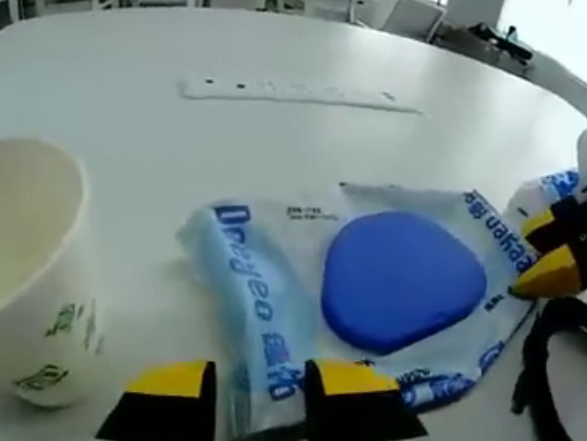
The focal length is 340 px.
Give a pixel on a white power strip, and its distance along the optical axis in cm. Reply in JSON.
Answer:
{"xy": [299, 94], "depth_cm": 35.7}

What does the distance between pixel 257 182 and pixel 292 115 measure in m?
0.117

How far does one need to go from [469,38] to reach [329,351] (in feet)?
8.347

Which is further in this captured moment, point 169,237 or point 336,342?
point 169,237

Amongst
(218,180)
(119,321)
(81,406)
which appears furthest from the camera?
(218,180)

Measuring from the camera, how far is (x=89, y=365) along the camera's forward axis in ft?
0.329

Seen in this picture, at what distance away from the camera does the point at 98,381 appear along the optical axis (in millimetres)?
111

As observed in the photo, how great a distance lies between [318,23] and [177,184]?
77.5 cm

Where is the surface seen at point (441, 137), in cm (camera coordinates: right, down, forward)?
(17.3, -9.4, 36.1)

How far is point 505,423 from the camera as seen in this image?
0.127 metres

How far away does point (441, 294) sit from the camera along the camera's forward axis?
0.536 ft

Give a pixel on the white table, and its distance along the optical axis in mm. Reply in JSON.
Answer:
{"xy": [242, 34], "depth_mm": 533}

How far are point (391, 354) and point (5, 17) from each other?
10.626 ft

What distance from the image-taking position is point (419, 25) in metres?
2.030

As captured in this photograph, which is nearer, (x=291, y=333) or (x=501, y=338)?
(x=291, y=333)

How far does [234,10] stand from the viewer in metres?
0.739

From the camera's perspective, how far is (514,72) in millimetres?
1797

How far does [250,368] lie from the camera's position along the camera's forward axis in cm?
11.5

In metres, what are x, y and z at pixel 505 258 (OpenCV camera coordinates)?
(0.144, 0.027, 0.198)

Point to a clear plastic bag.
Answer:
(250, 294)

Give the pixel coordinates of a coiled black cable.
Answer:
[582,375]
